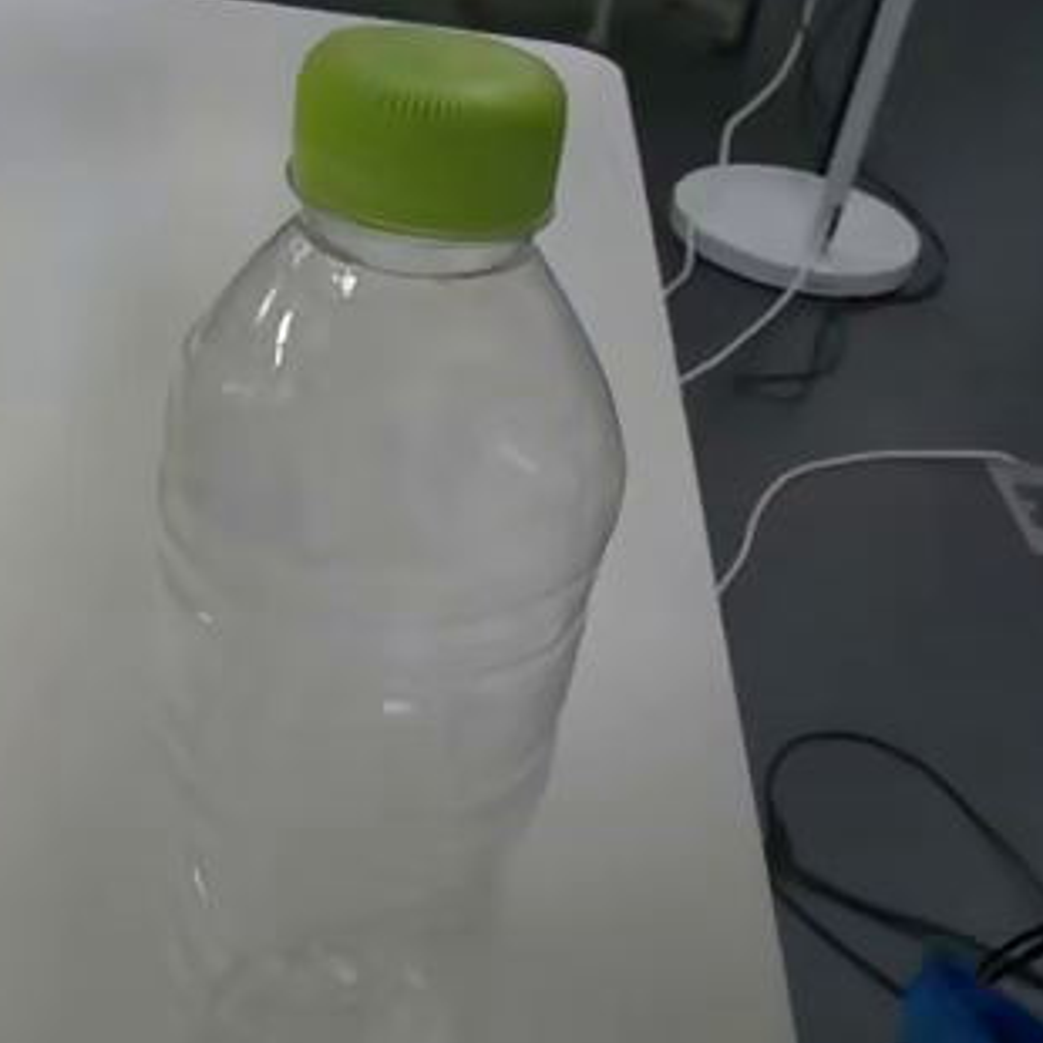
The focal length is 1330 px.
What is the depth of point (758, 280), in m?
2.25
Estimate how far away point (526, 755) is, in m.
0.20
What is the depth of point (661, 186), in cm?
254.6
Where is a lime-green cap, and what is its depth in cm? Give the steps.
Position in the image: (432, 132)
Edge pixels: (299, 111), (561, 155)
Apparent size = √((561 − 299)² + (155 − 111)²) = 266 px
Physical size ≈ 3.0 cm
Distance = focal length × physical size / apparent size = 1330 × 3.0 / 266 = 15.0 cm
